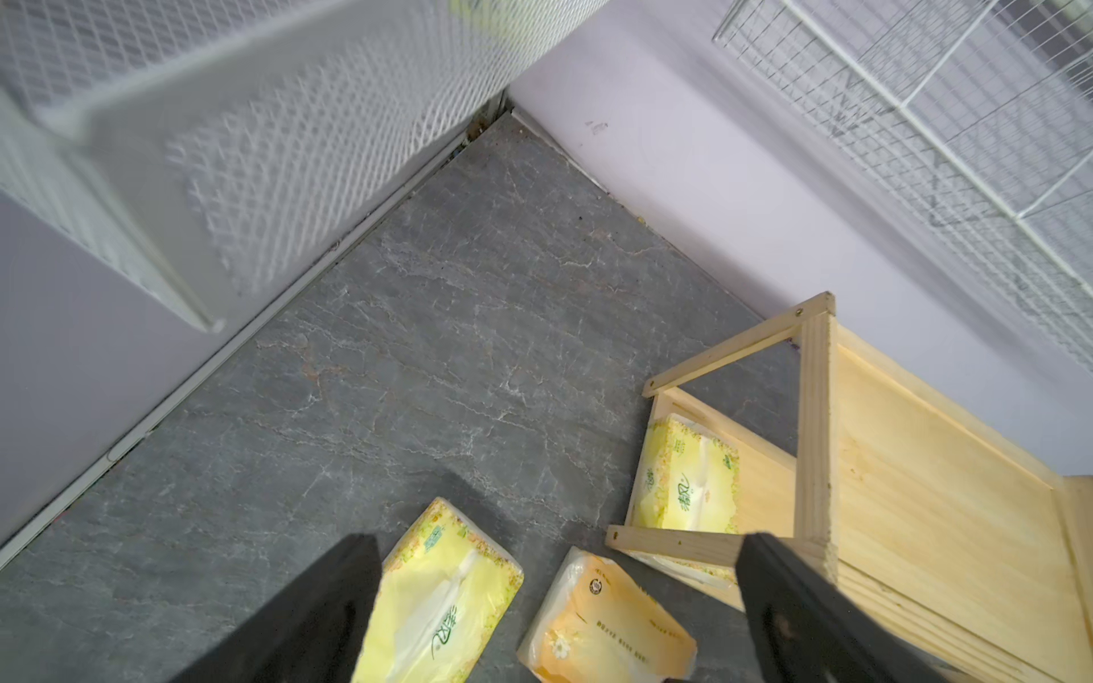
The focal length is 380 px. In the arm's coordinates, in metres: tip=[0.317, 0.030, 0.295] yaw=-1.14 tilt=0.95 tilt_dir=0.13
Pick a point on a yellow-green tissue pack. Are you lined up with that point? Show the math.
Yellow-green tissue pack: pixel (453, 579)
Where the gripper would land if lowered vertically: (434, 533)
Error right in the picture ≈ 0.017 m
Error up in the picture ≈ -0.030 m
Picture right, in the arm's axes = (cos(yaw), sin(yaw)) = (cos(-1.14), sin(-1.14)) = (0.418, -0.909)
Picture up, in the arm's axes = (-sin(yaw), cos(yaw)) = (0.909, 0.418)
Move = error right × picture right + error up × picture up = 0.017 × (0.418, -0.909) + (-0.030) × (0.909, 0.418) = (-0.020, -0.028) m
Target = tip + move = (0.317, 0.030) + (-0.020, -0.028) = (0.297, 0.002) m
Distance to move = √((-0.020)² + (-0.028)²) = 0.034 m
Lined up (within 0.02 m)? 0.034 ≥ 0.02, so no
